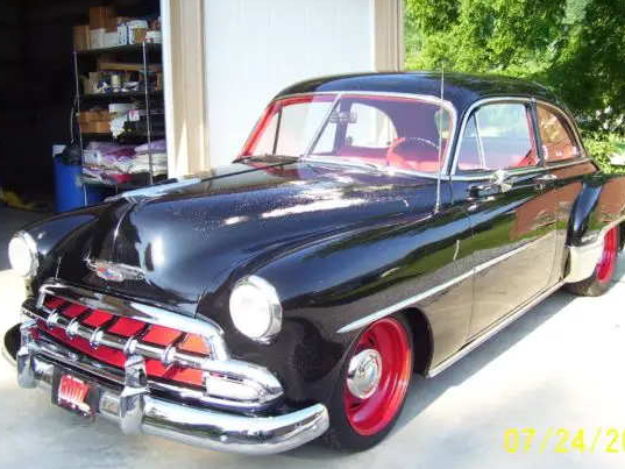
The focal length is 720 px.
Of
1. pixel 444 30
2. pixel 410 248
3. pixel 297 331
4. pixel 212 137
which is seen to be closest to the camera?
pixel 297 331

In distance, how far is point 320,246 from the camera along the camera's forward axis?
2.93 m

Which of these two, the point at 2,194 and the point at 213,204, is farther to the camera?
the point at 2,194

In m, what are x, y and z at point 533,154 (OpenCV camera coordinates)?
(1.44, -0.52, 4.67)

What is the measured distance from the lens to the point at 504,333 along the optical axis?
4795mm

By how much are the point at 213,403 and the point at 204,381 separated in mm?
93

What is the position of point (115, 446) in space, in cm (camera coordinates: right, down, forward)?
(-87, 94, 320)

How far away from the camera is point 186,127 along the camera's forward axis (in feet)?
22.4

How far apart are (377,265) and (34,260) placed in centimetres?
170

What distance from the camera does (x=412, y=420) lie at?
3477mm

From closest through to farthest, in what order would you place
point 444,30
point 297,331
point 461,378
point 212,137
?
1. point 297,331
2. point 461,378
3. point 212,137
4. point 444,30

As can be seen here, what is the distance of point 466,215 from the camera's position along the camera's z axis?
369cm

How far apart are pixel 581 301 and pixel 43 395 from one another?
3.92 metres

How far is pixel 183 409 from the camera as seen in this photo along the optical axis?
8.63 ft

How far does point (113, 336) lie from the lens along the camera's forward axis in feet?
9.43

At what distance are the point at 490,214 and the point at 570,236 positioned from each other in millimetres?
1279

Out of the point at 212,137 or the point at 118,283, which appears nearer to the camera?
the point at 118,283

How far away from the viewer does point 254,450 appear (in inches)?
101

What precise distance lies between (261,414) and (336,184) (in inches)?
56.0

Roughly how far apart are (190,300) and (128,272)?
1.18 feet

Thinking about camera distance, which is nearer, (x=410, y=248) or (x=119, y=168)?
(x=410, y=248)

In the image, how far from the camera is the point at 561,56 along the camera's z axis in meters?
10.6

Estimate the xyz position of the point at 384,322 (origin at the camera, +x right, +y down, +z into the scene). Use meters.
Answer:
(0.32, 0.39, 3.18)
